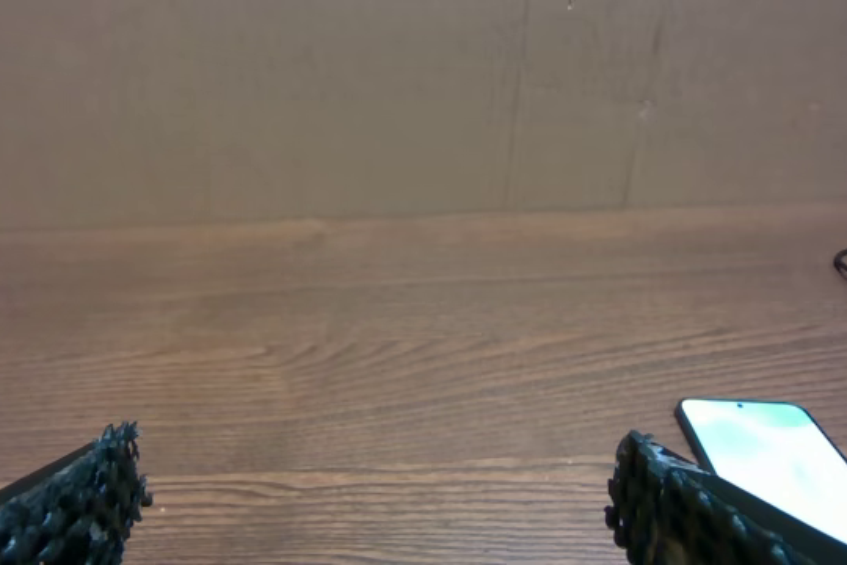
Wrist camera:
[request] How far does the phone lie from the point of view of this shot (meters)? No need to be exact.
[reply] 0.29 meters
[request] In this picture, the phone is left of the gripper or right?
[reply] right
